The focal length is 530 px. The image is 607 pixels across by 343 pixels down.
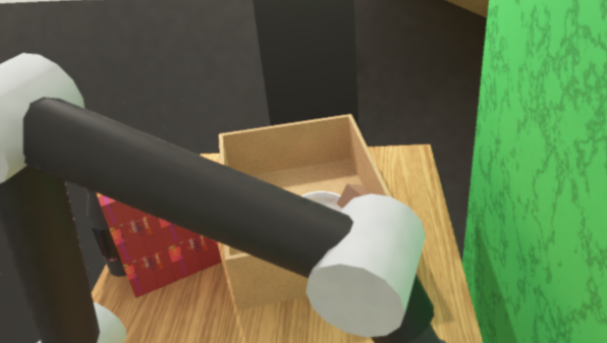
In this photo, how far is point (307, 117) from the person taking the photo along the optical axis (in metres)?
2.743

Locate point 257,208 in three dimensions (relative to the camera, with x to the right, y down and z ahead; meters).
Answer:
(-0.040, 0.031, 0.466)

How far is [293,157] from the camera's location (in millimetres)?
1246

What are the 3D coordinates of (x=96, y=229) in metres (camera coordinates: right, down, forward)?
(-0.360, 0.100, 0.966)

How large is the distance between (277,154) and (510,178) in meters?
0.519

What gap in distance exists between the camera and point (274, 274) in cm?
90.0

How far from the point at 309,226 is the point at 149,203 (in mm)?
140

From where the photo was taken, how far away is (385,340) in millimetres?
480

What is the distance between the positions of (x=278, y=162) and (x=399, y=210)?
77.6 cm

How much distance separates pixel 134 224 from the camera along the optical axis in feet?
2.966

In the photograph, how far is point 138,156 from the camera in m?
0.474

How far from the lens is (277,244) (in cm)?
46.4

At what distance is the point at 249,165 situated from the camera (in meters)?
1.240

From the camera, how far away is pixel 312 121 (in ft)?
3.940

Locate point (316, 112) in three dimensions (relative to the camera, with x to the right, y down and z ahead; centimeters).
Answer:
(6.6, -30.4, 272.3)

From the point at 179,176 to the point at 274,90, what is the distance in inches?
87.85
